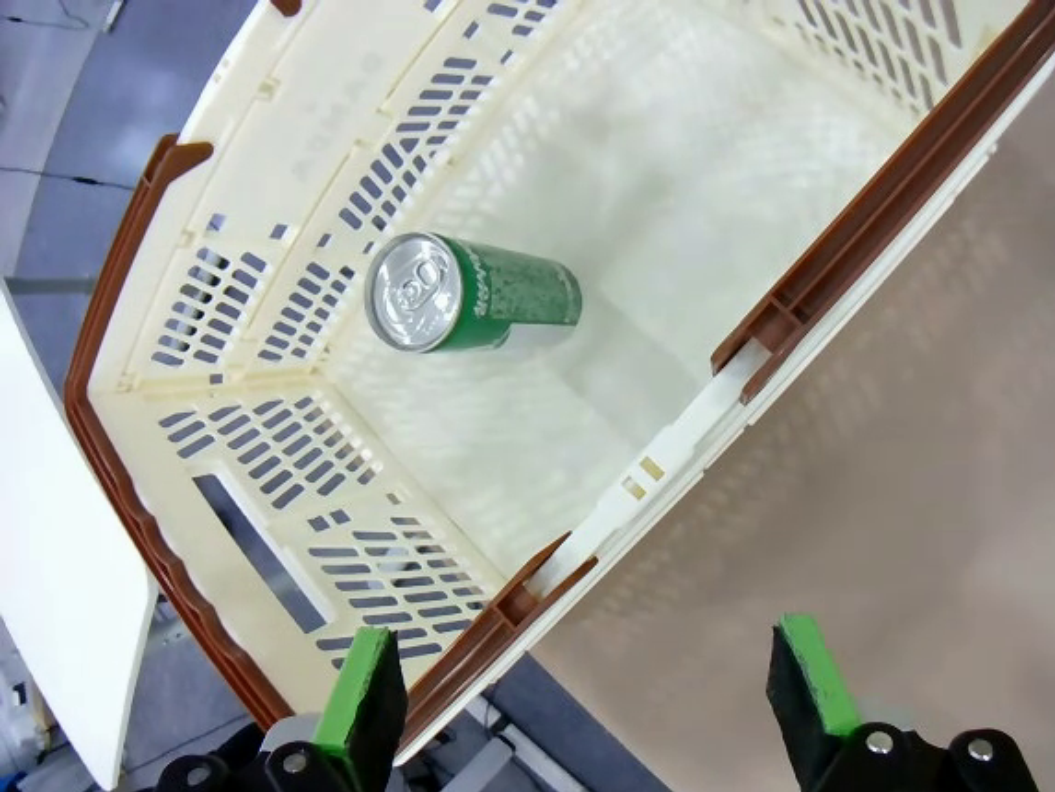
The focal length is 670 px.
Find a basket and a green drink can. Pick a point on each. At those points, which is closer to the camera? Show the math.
Basket: pixel (313, 483), depth ≈ 36.9 cm
Green drink can: pixel (439, 293), depth ≈ 26.5 cm
Depths: 26.5 < 36.9
Closer: green drink can
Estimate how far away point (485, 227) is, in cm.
39.5
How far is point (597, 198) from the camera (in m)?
0.37
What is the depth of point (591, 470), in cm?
39.3
